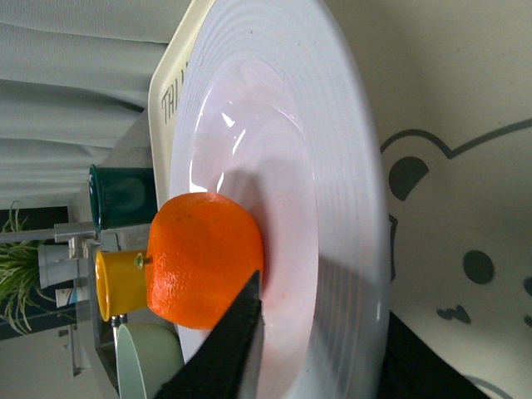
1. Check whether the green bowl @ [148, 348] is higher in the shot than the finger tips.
no
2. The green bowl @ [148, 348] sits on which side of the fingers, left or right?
left
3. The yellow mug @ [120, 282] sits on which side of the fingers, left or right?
left
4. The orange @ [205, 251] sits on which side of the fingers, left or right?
left
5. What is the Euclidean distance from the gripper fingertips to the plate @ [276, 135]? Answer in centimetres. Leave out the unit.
8.6
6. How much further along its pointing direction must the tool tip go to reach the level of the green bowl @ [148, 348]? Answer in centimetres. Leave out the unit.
11.1
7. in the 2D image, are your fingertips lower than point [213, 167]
yes
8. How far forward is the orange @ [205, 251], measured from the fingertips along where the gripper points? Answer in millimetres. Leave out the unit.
51
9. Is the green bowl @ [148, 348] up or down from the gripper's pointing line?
down
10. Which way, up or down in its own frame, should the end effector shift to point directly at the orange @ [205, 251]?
down
